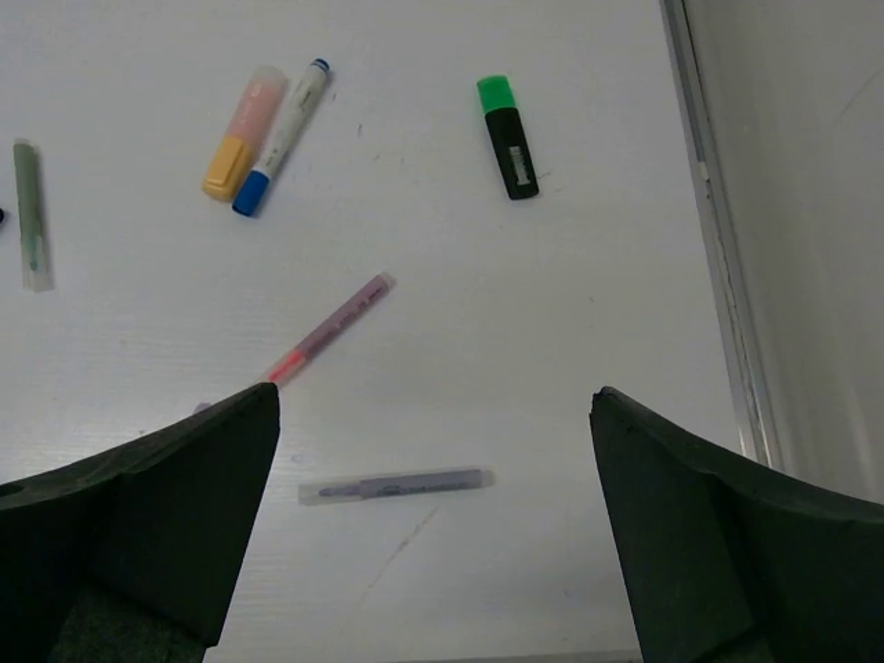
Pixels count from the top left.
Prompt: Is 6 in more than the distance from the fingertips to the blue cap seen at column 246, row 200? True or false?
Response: false

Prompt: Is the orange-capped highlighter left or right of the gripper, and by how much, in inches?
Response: left 6.0

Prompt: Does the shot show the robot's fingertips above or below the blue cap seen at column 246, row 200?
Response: below

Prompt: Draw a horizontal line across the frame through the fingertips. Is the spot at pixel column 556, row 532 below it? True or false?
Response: true

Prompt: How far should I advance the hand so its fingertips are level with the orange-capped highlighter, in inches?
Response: 10.2

